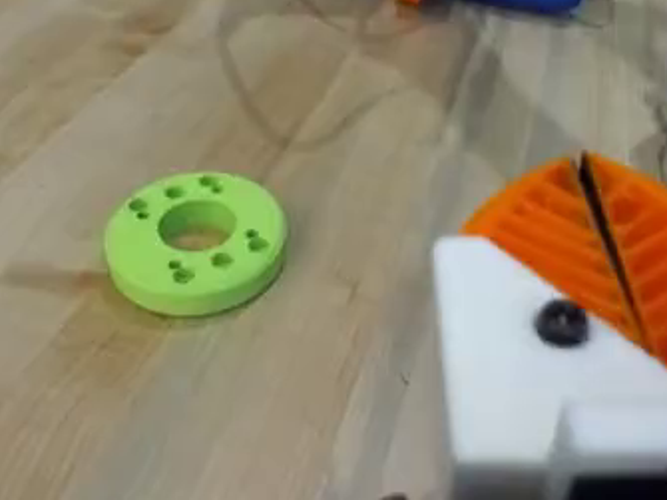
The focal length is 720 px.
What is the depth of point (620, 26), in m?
0.63
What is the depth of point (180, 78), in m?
0.50
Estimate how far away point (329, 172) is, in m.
0.44
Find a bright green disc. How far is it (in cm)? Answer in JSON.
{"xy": [196, 234], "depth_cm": 37.9}
